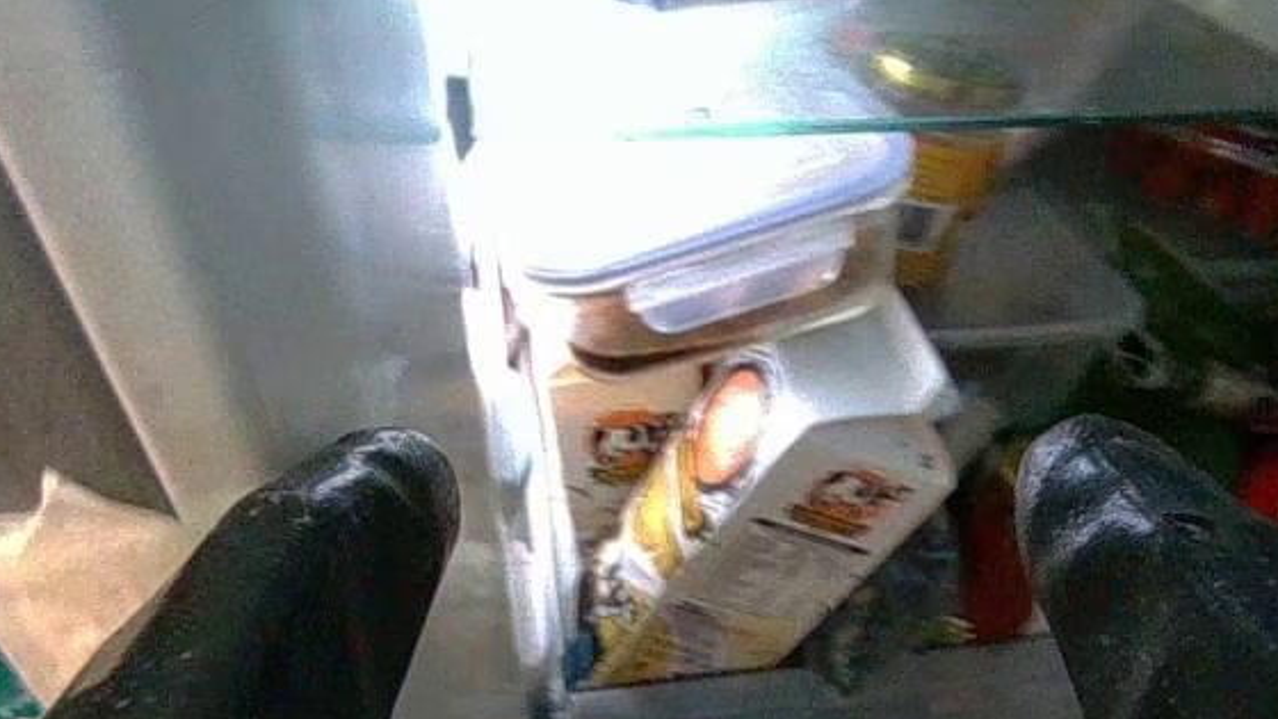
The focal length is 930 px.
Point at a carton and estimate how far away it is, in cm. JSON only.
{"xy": [806, 462], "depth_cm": 30.8}
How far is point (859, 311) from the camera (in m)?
0.319
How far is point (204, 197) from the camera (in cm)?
7.7
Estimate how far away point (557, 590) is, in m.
0.404
